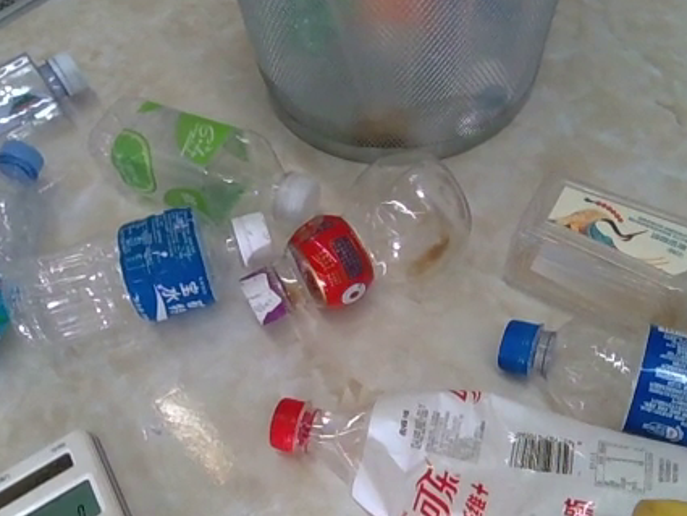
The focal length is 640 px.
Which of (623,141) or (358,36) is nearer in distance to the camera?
(358,36)

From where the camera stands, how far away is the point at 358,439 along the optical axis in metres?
0.333

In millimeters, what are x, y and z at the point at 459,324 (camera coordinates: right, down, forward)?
(71, 41, 393)

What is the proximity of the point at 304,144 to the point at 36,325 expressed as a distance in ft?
0.759

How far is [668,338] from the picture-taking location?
0.322 metres

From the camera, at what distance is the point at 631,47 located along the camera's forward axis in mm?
511

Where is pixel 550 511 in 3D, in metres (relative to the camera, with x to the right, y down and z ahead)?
(0.097, 0.119, 0.296)

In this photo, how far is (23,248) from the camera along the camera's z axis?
16.84 inches

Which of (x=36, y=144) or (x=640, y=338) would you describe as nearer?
(x=640, y=338)

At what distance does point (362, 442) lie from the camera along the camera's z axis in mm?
329

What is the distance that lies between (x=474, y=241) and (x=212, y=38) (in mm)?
304

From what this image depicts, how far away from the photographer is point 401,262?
1.298ft

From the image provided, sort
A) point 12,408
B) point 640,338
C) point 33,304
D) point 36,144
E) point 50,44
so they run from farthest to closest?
point 50,44 → point 36,144 → point 12,408 → point 33,304 → point 640,338

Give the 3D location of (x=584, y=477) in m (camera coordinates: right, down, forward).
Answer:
(0.114, 0.104, 0.300)

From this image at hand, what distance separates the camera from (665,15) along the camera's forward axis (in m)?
0.527

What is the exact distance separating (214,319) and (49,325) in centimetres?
10.0

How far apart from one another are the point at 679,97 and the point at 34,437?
1.638 feet

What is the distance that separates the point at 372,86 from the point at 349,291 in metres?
0.131

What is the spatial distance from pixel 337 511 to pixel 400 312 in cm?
12.7

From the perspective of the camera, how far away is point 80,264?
365 millimetres

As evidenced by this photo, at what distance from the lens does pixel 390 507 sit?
0.314 meters

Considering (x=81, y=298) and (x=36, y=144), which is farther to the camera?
(x=36, y=144)

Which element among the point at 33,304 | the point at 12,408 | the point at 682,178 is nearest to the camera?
the point at 33,304
